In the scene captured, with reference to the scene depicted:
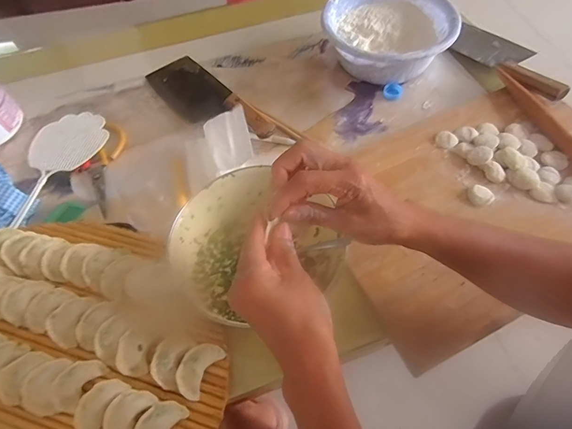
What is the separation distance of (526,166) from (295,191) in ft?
1.329

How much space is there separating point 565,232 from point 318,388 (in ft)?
1.380

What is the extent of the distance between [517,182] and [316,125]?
0.324 meters

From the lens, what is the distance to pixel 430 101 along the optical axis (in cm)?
64.9

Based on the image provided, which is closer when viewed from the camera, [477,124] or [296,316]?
[296,316]

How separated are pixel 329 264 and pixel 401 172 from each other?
19.4cm

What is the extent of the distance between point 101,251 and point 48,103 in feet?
1.394

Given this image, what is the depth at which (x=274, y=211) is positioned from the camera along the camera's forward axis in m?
0.307

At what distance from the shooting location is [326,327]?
271 mm

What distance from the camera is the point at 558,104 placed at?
0.582 m

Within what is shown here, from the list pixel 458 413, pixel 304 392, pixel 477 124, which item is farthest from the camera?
pixel 458 413

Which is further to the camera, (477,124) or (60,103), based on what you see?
(60,103)

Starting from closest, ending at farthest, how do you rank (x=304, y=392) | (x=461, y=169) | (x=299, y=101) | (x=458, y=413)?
(x=304, y=392) < (x=461, y=169) < (x=299, y=101) < (x=458, y=413)

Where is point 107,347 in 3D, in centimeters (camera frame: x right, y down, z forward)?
(-19.4, 14.6, 41.0)

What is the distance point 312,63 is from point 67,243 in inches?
20.70

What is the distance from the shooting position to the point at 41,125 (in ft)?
2.198

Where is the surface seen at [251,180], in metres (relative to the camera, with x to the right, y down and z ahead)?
(-0.044, -0.045, 0.486)

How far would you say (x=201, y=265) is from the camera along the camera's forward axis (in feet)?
1.475

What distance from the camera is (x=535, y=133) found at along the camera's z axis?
0.569 metres

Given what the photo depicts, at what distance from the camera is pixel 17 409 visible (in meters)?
0.390

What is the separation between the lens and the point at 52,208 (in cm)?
57.1

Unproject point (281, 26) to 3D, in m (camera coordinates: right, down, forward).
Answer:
(-0.009, -0.401, 0.789)

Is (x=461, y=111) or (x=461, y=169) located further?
(x=461, y=111)
